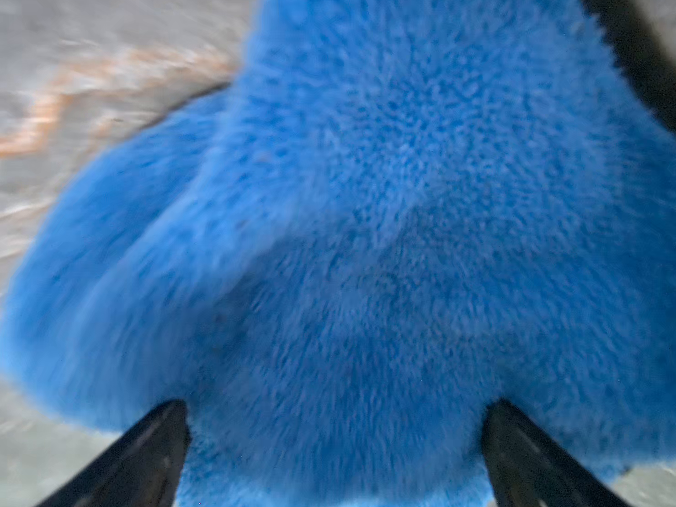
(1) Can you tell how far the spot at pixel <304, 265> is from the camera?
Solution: 8.3 centimetres.
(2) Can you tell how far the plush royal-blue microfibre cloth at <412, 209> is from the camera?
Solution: 8.0 centimetres.
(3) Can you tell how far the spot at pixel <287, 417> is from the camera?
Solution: 8.8 centimetres.
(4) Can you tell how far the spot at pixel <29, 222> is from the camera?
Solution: 9.1 centimetres.
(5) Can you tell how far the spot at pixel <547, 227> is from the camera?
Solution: 8.2 centimetres.
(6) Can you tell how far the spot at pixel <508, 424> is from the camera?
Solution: 8.5 centimetres.
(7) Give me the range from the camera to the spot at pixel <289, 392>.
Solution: 8.7 centimetres.
